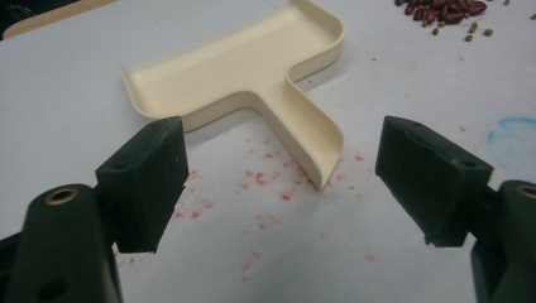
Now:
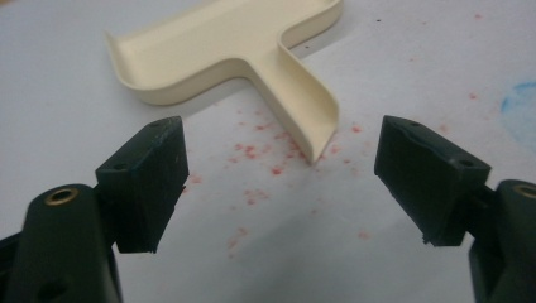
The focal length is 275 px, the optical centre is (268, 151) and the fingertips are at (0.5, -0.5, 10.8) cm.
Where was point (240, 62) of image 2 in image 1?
[249, 94]
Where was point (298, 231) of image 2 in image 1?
[309, 254]
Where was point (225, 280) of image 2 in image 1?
out of view
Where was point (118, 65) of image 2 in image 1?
[132, 94]
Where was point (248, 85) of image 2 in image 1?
[256, 115]
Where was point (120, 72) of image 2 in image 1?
[135, 100]
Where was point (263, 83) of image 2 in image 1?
[271, 113]
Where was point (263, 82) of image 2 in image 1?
[271, 112]
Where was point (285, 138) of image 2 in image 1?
[293, 165]
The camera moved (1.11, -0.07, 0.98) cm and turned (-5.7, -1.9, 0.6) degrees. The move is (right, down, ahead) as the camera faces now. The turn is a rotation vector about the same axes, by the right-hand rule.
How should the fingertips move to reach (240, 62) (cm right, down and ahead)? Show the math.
In image 1: (249, 94)
Lens distortion: small
Without the rotation = (249, 94) rotated by (5.7, 1.9, -0.6) degrees = (257, 65)
Shift in x = 257 - 240 = 17 px
Pixels from centre = 257 - 268 = -11 px
Depth = (focal length × move right - pixels from centre × move ahead) / shift = (275 × 1.11 - (-11) × 0.98) / 17 = (305.25 - (-10.78)) / 17 = 316.03 / 17 = 18.6 cm
Right of the camera = (x - centre x) × depth / focal length = (240 - 268) × 18.6 / 275 = -1.9 cm
Down from the camera = (y - centre y) × depth / focal length = (62 - 151) × 18.6 / 275 = -6.0 cm
Offset = (right, down, depth) - fingertips = (-1.9, -6.0, 18.6) - (0.5, -0.5, 10.8) = (-2.4, -5.5, 7.8) cm
Would closing now pinch that exact spot? no
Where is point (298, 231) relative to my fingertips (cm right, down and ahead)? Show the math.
In image 1: (309, 254)
Lens distortion: small
Without the rotation = (309, 254) rotated by (5.7, 1.9, -0.6) degrees = (318, 224)
Shift in x = 318 - 298 = 20 px
Pixels from centre = 318 - 268 = 50 px
Depth = (focal length × move right - pixels from centre × move ahead) / shift = (275 × 1.11 - 50 × 0.98) / 20 = (305.25 - 49) / 20 = 256.25 / 20 = 12.8 cm
Right of the camera = (x - centre x) × depth / focal length = (298 - 268) × 12.8 / 275 = 1.4 cm
Down from the camera = (y - centre y) × depth / focal length = (231 - 151) × 12.8 / 275 = 3.7 cm
Offset = (right, down, depth) - fingertips = (1.4, 3.7, 12.8) - (0.5, -0.5, 10.8) = (0.9, 4.2, 2.0) cm
Would closing now pinch that exact spot? no
